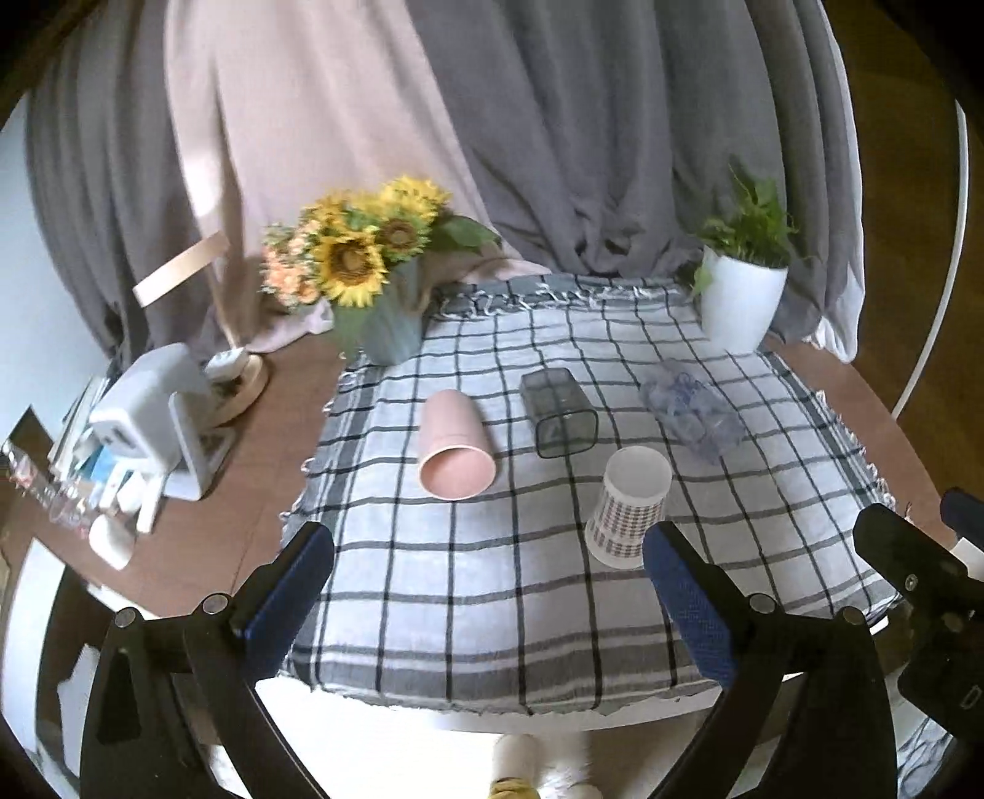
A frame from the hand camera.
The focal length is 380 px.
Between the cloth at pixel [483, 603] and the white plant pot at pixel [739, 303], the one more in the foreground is the cloth.
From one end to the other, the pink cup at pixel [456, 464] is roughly 11.6 cm.
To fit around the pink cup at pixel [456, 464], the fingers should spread 6.6 cm.
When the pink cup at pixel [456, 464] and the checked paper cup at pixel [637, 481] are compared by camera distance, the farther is the pink cup.
